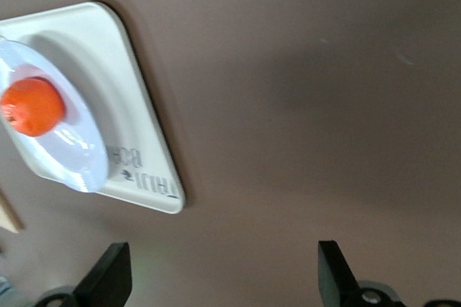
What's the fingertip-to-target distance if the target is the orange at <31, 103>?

403 mm

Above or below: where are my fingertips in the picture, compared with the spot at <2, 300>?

above

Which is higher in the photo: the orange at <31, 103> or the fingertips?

the orange at <31, 103>

